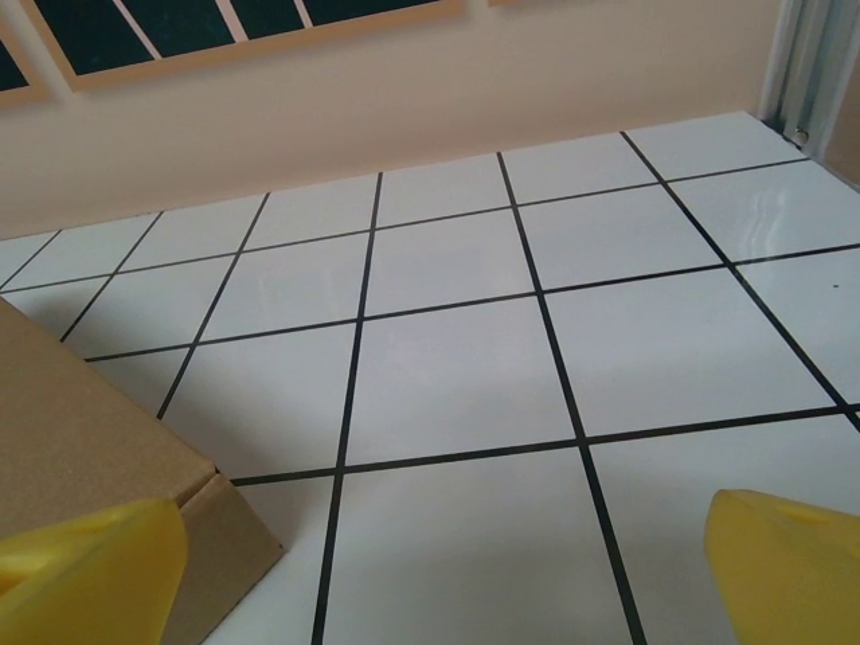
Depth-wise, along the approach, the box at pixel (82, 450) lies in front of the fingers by 2.9 inches.
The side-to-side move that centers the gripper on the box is 4.7 inches to the left.
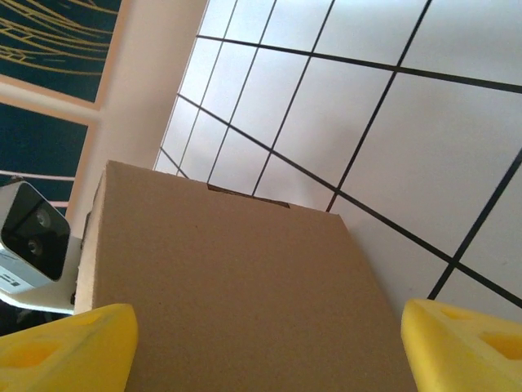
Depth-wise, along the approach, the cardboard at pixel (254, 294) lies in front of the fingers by 1.8 inches.
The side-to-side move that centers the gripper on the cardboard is 0.2 inches to the left.
